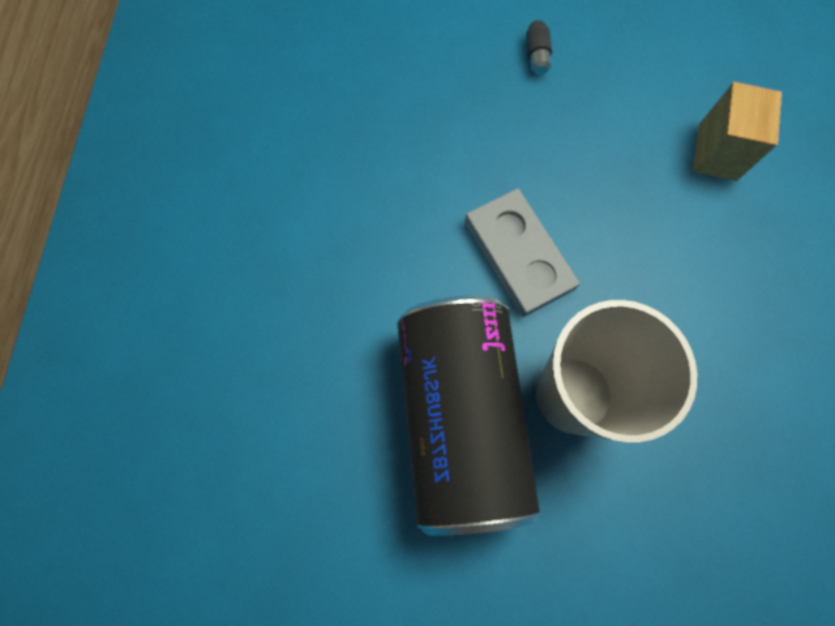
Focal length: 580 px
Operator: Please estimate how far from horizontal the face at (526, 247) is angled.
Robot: 0°
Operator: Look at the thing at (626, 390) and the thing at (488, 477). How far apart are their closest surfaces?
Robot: 1.2 centimeters
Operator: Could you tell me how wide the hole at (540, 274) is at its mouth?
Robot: 2.0 centimeters
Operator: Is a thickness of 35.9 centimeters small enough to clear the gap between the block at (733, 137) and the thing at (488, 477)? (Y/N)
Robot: N
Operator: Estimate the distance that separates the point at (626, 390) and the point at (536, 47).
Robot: 25.2 centimeters
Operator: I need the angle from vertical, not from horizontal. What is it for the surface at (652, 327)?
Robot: 7°
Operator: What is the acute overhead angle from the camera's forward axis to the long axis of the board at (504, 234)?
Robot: 32°
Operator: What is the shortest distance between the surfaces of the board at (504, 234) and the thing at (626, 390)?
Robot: 3.2 centimeters
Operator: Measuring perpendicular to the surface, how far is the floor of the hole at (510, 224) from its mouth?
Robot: 0.6 centimeters
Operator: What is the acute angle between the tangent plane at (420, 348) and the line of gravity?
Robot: 48°
